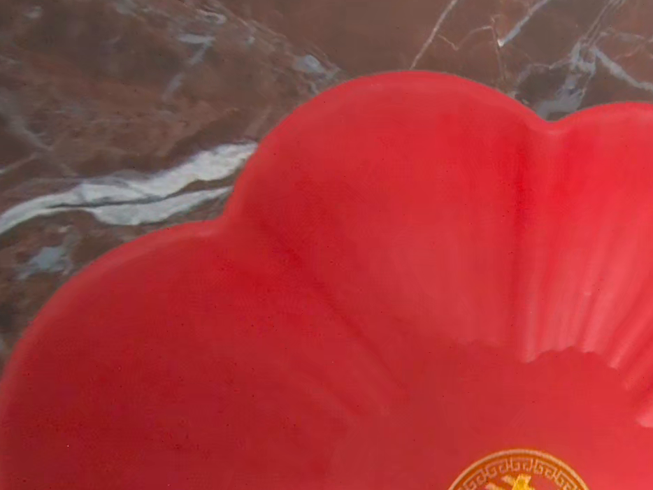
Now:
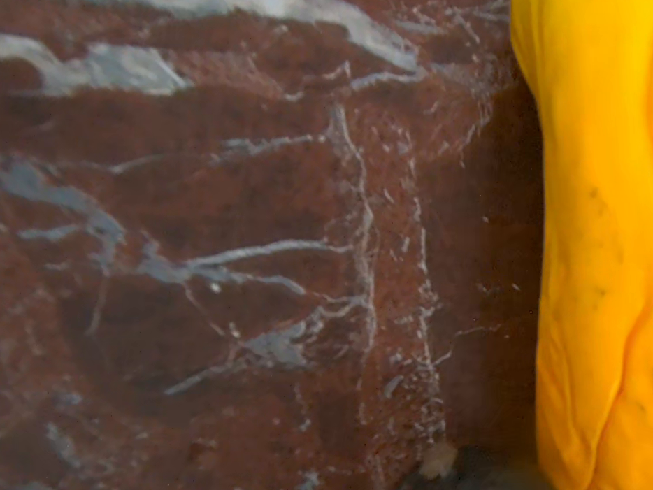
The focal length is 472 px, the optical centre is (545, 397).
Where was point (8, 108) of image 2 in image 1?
out of view
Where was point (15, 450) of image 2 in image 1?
out of view
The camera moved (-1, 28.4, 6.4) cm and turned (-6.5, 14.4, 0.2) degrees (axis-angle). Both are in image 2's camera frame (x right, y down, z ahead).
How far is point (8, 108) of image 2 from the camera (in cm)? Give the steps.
In image 1: out of view, so can't triangulate
Estimated depth ≈ 8.0 cm
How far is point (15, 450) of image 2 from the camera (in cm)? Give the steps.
In image 1: out of view, so can't triangulate
Estimated depth ≈ 8.1 cm
